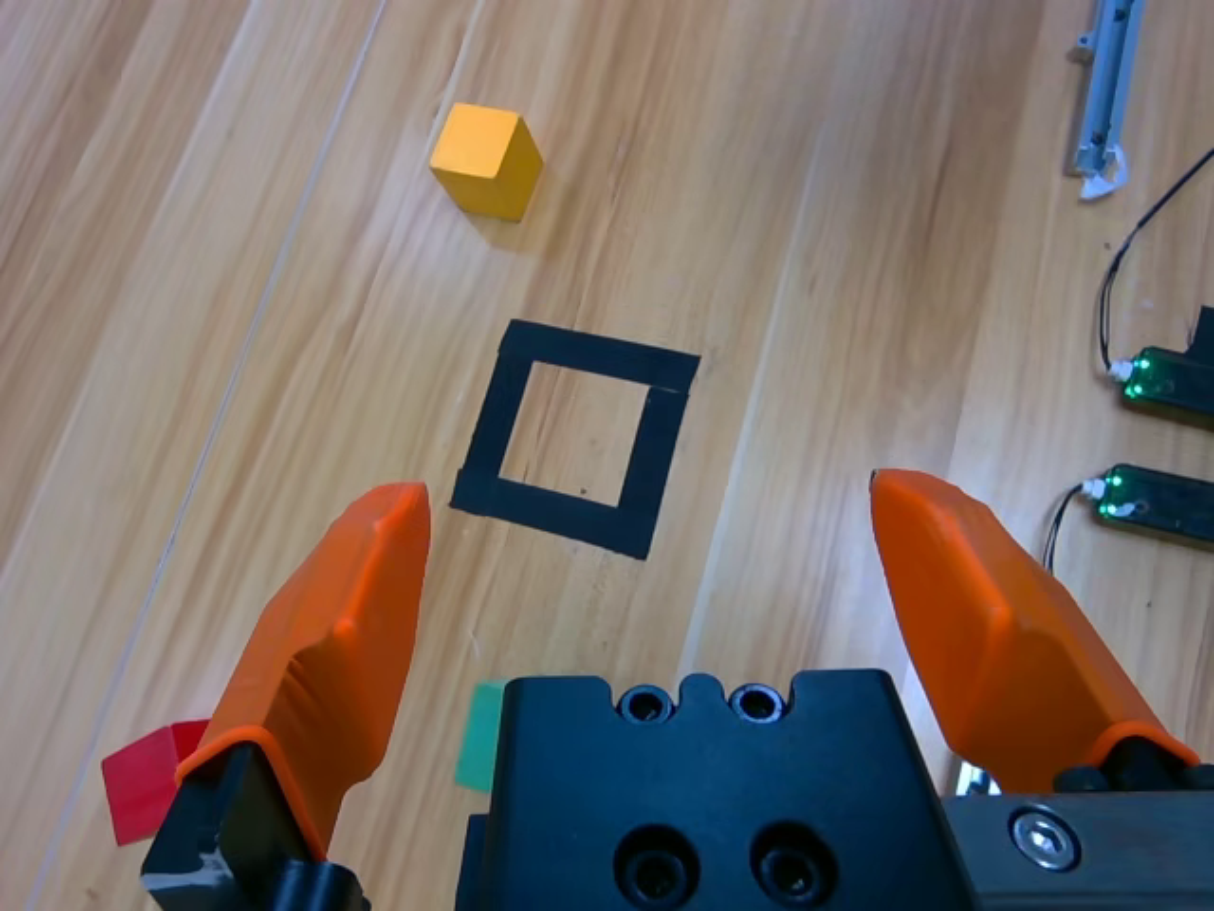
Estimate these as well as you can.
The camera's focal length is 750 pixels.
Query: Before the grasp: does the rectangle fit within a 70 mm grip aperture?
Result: no
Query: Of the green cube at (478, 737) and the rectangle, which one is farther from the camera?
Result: The rectangle, it's more distant.
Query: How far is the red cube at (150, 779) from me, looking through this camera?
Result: Approximately 331 mm.
